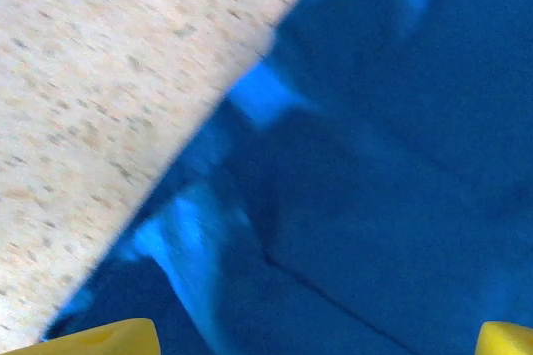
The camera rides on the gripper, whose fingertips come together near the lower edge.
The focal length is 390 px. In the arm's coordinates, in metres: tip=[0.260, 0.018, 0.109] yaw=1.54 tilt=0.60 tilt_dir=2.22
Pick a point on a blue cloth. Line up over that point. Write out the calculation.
Blue cloth: pixel (391, 207)
Spot straight below the gripper: (217, 249)
Error right in the image ≈ 0.099 m
Error up in the image ≈ 0.014 m
Image right, in the arm's axes = (cos(yaw), sin(yaw)) = (cos(1.54), sin(1.54)) = (0.031, 1.000)
Image up, in the arm's axes = (-sin(yaw), cos(yaw)) = (-1.000, 0.031)
Move = error right · image right + error up · image up = 0.099 · (0.031, 1.000) + 0.014 · (-1.000, 0.031) = (-0.011, 0.099) m
Target = tip + move = (0.260, 0.018) + (-0.011, 0.099) = (0.249, 0.117) m
Distance to move = √((-0.011)² + 0.099²) = 0.100 m
Lined up before moving (within 0.02 m)? 0.100 ≥ 0.02, so no
